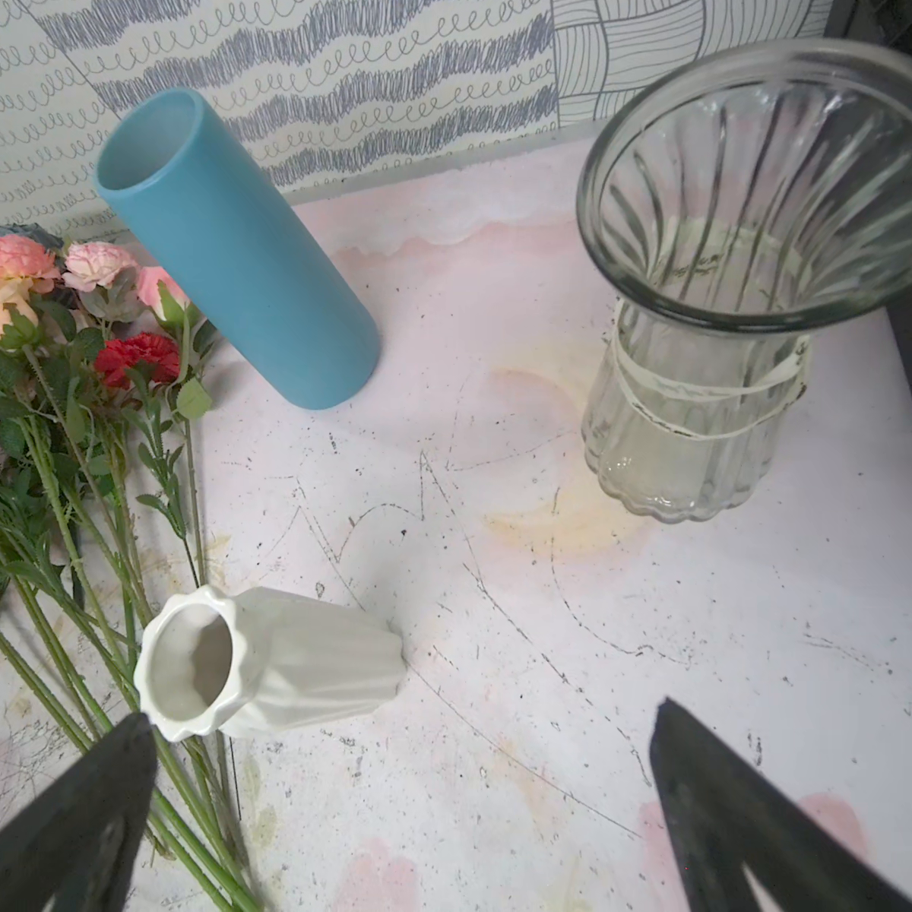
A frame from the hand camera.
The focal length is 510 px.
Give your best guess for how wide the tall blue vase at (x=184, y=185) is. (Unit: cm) 7.9 cm
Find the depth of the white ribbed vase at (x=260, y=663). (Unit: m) 0.194 m
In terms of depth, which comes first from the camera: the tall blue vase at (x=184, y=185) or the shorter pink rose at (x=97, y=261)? The tall blue vase
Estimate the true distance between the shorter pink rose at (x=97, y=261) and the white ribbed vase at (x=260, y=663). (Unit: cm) 43.6 cm
